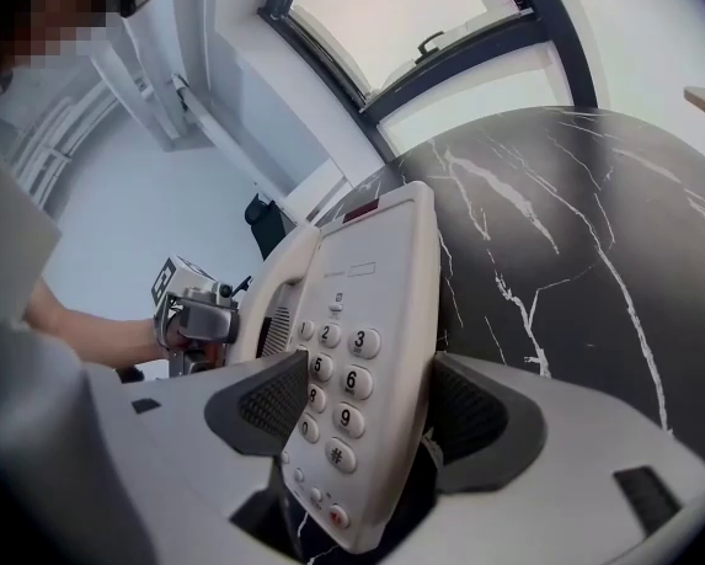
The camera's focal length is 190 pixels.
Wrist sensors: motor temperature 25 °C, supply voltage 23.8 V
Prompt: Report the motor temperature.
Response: 25 °C

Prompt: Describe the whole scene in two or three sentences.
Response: A white push-button telephone is held between the dark pads of a gripper, beside a black tabletop with white veins. To the left, a person's arm reaches toward a grey device near the phone's handset. The room behind has pale walls, a light floor and a dark-framed window.

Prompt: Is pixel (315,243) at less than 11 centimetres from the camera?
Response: no

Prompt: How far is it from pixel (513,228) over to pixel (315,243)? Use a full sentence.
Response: In the real scene, pixel (513,228) and pixel (315,243) are separated by 17.0 centimetres, point to point.

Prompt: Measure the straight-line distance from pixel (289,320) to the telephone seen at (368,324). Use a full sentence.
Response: A straight line from pixel (289,320) to the telephone seen at (368,324) would be 6.1 centimetres long.

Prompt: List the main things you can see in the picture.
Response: telephone, gripper jaws, black marble-patterned table, person's arm, window

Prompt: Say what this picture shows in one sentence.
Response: A gripper holds a white corded-style telephone with a keypad next to a black, white-veined table while a person's arm reaches in from the left.

